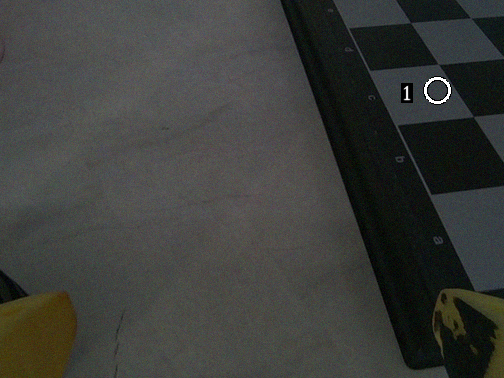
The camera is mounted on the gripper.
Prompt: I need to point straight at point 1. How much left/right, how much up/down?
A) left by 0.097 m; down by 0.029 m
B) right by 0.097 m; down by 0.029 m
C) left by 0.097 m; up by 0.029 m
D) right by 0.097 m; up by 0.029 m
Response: D

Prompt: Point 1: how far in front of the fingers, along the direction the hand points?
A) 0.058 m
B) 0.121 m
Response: B

